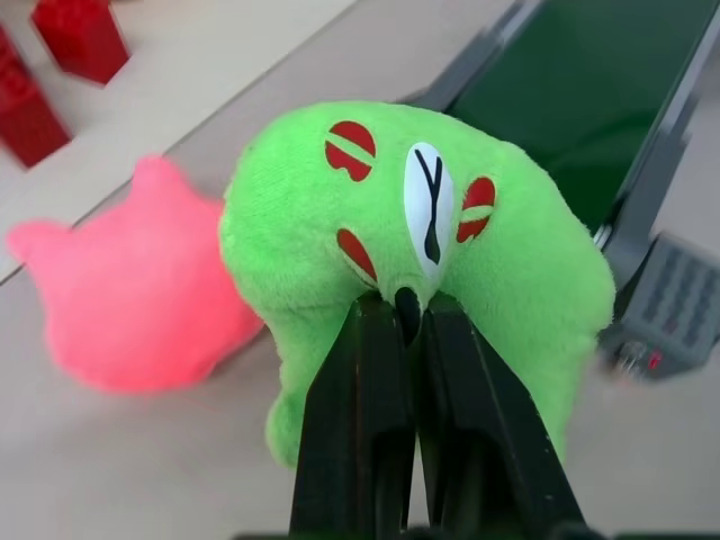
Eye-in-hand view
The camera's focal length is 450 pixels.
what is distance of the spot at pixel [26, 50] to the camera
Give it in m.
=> 0.277 m.
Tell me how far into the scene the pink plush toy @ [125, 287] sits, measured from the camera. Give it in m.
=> That's 0.164 m.
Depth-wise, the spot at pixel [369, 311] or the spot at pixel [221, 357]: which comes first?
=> The closer one is the spot at pixel [369, 311].
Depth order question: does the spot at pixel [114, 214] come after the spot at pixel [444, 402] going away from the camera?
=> Yep.
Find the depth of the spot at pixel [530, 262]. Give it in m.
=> Maybe 0.103 m.
